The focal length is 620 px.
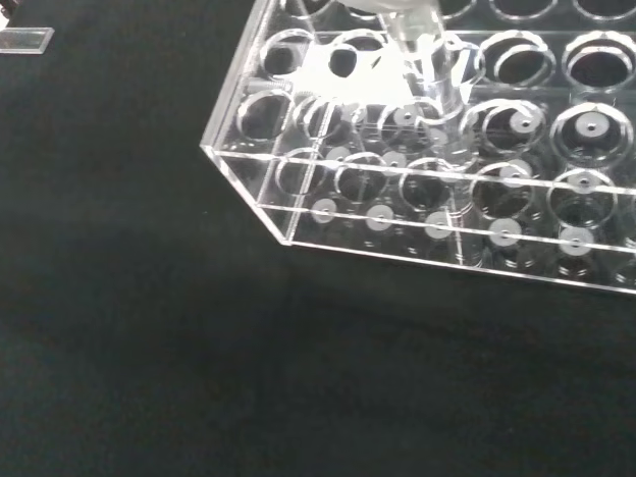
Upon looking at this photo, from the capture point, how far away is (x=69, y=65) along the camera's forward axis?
348 millimetres

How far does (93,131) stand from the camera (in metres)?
0.321

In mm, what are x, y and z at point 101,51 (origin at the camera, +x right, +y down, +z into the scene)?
(-119, -103, 346)

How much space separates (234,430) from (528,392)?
0.105 metres

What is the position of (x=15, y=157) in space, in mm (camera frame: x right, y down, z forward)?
(-158, -43, 329)

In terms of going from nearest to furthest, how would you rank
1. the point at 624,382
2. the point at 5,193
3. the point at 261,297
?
the point at 624,382 → the point at 261,297 → the point at 5,193

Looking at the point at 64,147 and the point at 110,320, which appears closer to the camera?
the point at 110,320

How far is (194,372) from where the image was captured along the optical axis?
24.6 cm

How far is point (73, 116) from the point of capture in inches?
12.98

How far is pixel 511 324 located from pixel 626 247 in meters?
0.047

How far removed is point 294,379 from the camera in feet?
0.762

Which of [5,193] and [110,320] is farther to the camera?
[5,193]

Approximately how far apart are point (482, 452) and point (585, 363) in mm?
44

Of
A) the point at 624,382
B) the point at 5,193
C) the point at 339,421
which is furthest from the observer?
the point at 5,193

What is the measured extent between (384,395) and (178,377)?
83mm

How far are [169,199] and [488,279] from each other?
0.147 m

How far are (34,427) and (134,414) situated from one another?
46 millimetres

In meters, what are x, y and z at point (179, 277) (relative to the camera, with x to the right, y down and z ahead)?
(-0.059, 0.017, 0.267)

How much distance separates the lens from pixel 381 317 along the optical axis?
0.232 metres

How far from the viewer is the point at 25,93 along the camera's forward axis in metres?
0.350

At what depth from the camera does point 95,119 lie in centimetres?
32.4

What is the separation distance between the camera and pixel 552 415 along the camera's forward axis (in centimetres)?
20.1

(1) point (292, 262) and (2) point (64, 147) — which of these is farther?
(2) point (64, 147)
